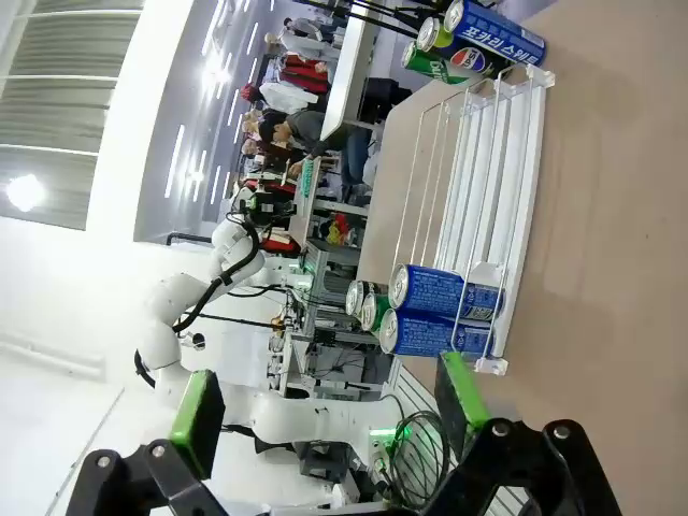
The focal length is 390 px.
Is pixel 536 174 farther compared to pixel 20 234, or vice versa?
pixel 20 234

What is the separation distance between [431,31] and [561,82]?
18.9cm

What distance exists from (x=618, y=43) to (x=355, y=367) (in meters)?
3.285

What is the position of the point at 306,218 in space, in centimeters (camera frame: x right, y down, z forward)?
(-23.5, -31.0, 244.9)

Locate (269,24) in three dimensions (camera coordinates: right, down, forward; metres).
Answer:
(-1.169, -3.805, 5.210)

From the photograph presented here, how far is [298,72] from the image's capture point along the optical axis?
457.1cm

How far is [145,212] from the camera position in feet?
13.050

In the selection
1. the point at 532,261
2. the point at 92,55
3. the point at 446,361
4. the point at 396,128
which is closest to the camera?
the point at 446,361

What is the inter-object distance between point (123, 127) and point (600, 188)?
14.422 feet

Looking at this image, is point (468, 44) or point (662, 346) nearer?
point (662, 346)

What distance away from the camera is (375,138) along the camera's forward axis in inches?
121.58

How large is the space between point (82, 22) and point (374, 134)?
3742 millimetres

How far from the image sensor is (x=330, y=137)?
2315mm

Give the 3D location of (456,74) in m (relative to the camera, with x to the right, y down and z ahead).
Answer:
(0.178, -0.306, 0.551)

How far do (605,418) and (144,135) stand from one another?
14.400 ft

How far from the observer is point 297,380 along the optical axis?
9.083 ft

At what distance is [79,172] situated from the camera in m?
3.460

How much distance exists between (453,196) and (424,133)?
241 mm

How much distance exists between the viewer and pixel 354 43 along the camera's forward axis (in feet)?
6.086

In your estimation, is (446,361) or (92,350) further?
(92,350)

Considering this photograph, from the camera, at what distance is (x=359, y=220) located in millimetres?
3707

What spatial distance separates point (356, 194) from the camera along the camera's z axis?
138.01 inches

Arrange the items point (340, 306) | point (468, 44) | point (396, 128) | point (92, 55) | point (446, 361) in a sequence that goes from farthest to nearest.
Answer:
point (92, 55) → point (340, 306) → point (396, 128) → point (468, 44) → point (446, 361)
